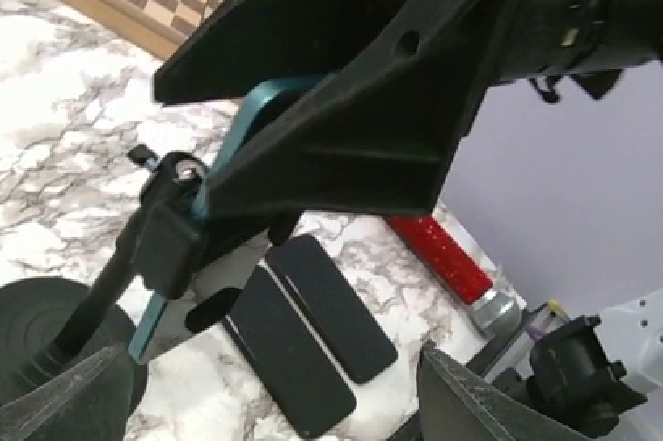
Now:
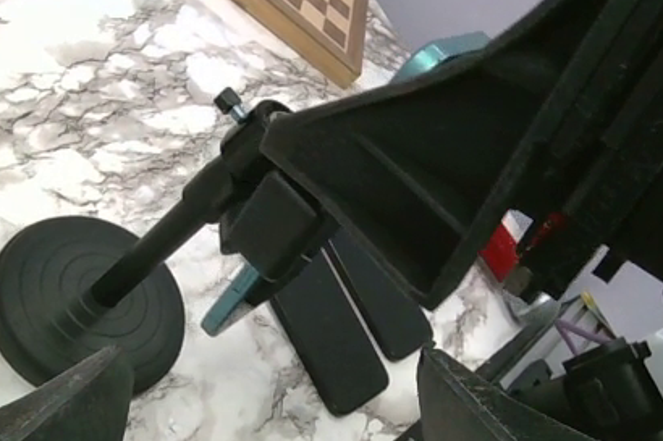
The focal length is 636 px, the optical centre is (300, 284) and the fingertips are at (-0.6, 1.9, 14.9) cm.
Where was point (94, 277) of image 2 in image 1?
[56, 329]
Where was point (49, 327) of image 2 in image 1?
[18, 380]
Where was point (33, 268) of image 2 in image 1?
out of view
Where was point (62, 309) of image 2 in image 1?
[29, 362]
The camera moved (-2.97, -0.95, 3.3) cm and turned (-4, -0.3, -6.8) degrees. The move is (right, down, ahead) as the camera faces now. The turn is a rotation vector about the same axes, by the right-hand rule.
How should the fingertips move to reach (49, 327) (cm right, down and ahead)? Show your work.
Match in image 1: (18, 380)
Lens distortion: small, but the point shifts too little to triangulate reliably
Estimated depth ≈ 32.0 cm
Right of the camera = (x - centre x) × depth / focal length = (49 - 300) × 32.0 / 636 = -12.6 cm
Down from the camera = (y - centre y) × depth / focal length = (327 - 284) × 32.0 / 636 = 2.2 cm
Offset = (right, down, depth) - fingertips = (-12.6, 2.2, 32.0) - (-0.6, 1.9, 14.9) = (-12.0, 0.3, 17.1) cm
If I closed now, would that point be between the fingertips? no
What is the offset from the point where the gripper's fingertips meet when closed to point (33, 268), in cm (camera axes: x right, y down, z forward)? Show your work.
Match in image 1: out of view, so can't triangulate
Estimated depth ≈ 33.0 cm
Right of the camera = (x - centre x) × depth / focal length = (33 - 300) × 33.0 / 636 = -13.9 cm
Down from the camera = (y - centre y) × depth / focal length = (268 - 284) × 33.0 / 636 = -0.8 cm
Offset = (right, down, depth) - fingertips = (-13.9, -0.8, 33.0) - (-0.6, 1.9, 14.9) = (-13.3, -2.7, 18.1) cm
If I closed now, would that point be between the fingertips? no
